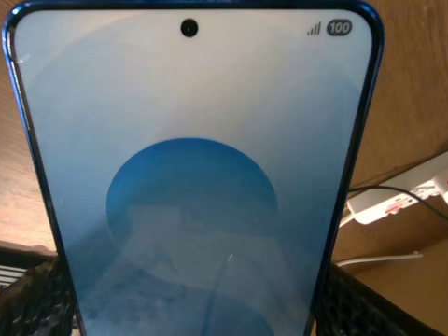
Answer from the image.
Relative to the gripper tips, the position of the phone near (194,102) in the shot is higher.
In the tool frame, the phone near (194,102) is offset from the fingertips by 0 mm left, 57 mm up and 7 mm back.
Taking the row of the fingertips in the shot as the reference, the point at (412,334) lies below it.
